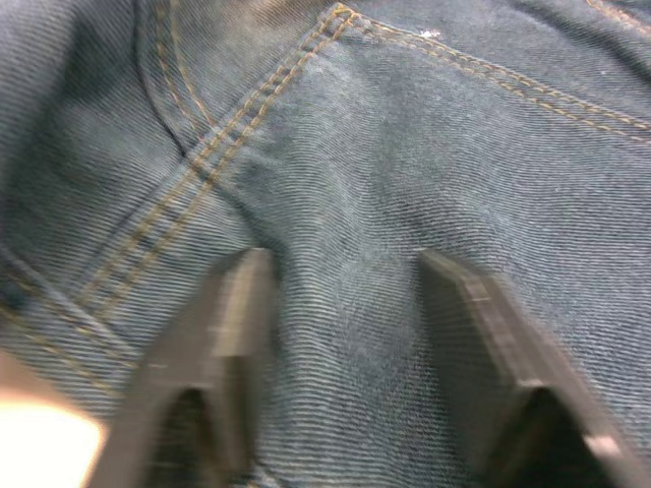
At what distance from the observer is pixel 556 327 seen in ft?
0.314

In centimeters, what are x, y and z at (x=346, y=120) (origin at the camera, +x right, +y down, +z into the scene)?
(0.7, -3.6, 11.7)

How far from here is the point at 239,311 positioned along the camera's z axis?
0.069m

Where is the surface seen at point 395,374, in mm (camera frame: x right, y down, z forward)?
(16, 29, 90)

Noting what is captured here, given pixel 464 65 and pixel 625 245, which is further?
pixel 464 65

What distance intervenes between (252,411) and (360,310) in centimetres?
3.6

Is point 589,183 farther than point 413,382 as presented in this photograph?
Yes

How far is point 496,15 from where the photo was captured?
149 millimetres

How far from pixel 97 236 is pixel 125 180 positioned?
0.052 ft

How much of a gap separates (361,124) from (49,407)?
103mm

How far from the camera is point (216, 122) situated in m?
0.113

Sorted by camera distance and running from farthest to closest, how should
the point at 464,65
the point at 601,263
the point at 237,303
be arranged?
1. the point at 464,65
2. the point at 601,263
3. the point at 237,303

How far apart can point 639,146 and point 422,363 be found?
0.102 meters

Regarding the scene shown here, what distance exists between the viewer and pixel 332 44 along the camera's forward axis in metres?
0.133

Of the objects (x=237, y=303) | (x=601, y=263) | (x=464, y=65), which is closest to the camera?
(x=237, y=303)

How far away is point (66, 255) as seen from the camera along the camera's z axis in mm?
91

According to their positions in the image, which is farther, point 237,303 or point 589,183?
point 589,183

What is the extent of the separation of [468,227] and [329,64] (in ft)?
0.226

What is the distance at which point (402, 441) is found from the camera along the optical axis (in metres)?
0.082

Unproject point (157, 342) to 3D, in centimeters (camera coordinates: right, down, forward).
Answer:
(-2.7, 1.6, 6.4)

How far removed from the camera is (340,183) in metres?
0.108

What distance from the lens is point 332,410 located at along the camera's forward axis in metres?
0.083
